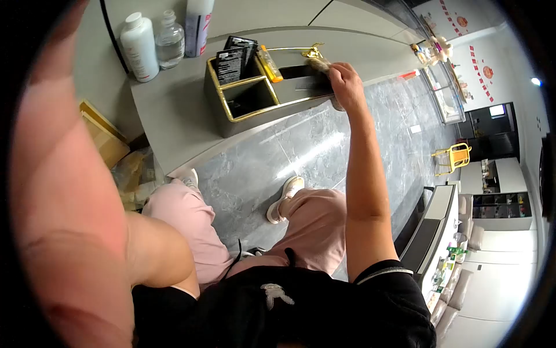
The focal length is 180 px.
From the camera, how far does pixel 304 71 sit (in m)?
0.386

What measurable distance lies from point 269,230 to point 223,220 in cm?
22.5

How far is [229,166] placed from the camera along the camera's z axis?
2.531 ft

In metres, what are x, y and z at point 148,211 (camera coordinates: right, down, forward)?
(-0.221, 0.056, 0.228)

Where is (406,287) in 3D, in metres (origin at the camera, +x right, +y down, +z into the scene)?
(0.183, 0.163, 0.179)

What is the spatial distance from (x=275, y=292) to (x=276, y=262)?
0.180 metres

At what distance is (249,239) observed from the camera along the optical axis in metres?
0.770

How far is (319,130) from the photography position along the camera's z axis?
1.009 m

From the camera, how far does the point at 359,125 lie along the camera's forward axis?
0.300 m

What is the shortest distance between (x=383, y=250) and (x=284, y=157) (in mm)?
724

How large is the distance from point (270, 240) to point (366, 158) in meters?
0.666

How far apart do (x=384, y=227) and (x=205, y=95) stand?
464 mm

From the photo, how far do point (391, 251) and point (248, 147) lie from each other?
0.727m

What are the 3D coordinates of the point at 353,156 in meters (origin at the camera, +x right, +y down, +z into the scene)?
(0.138, -0.041, 0.332)

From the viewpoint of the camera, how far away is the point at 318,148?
39.42 inches

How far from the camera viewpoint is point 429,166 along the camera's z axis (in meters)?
2.057

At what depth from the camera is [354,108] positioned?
0.294 meters

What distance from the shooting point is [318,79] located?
38.1 cm
